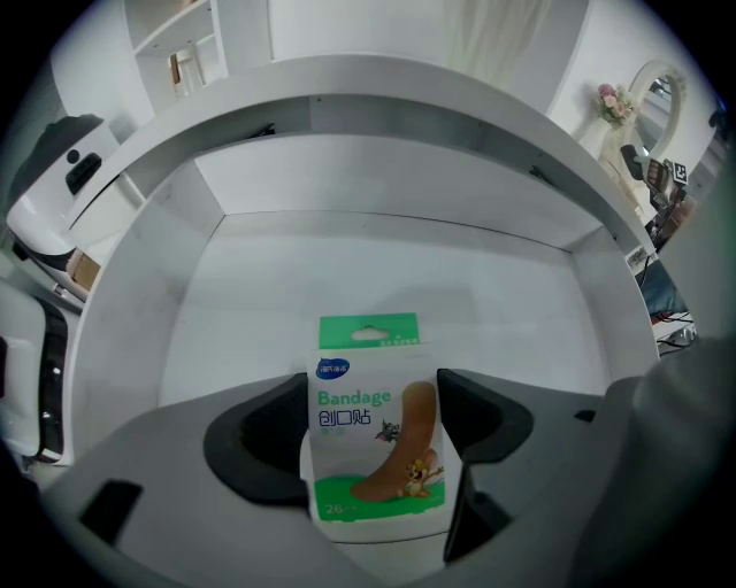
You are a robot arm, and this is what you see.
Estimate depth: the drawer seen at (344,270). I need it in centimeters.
14.8 cm.
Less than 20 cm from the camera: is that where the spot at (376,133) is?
Yep.
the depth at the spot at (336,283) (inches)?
5.6 in.
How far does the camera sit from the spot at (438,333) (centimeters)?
12.9 cm.
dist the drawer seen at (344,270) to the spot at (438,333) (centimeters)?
9.4 cm.
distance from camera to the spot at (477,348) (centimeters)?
12.5 cm.
